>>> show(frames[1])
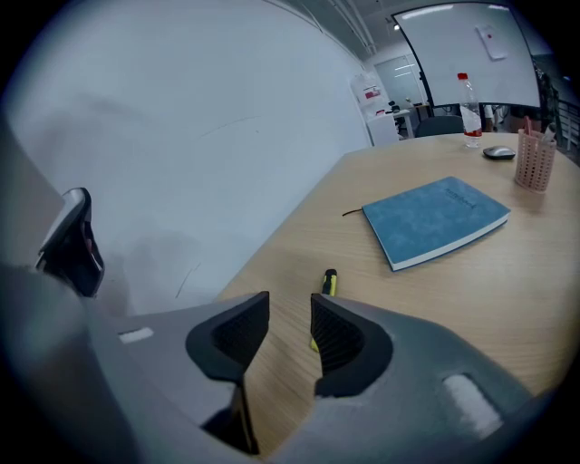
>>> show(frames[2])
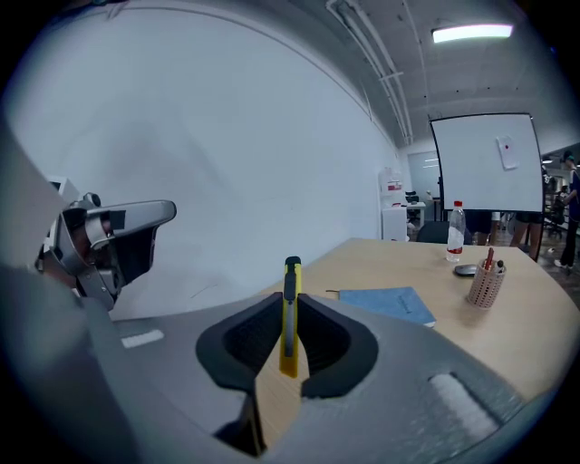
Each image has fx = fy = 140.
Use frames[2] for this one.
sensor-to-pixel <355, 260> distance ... 54.8 centimeters
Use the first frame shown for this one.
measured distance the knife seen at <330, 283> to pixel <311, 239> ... 11.5 centimeters
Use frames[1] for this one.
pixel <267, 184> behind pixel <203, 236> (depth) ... 11.0 centimeters
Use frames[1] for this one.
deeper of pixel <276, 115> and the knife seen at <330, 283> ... pixel <276, 115>
